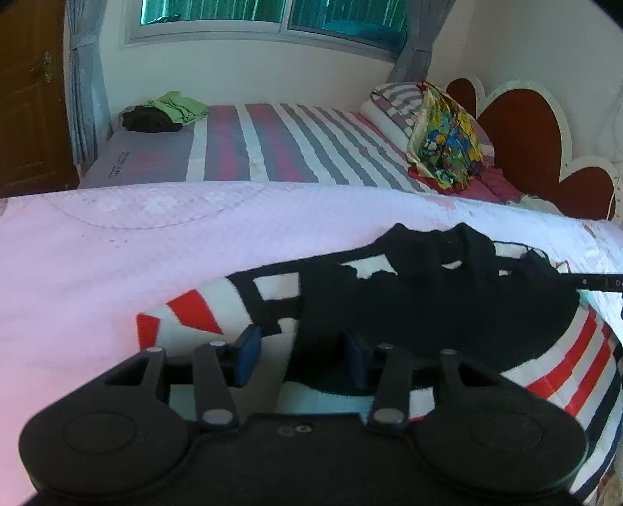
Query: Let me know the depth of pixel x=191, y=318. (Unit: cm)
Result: 15.5 cm from the camera.
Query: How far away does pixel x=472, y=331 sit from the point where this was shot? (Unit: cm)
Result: Maybe 17.6 cm.
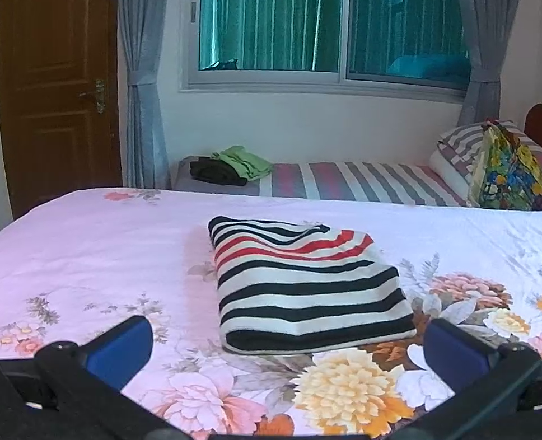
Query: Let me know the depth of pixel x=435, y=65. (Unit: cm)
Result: 207.9 cm from the camera.
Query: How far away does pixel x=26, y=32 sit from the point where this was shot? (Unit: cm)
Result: Maybe 185.2 cm.
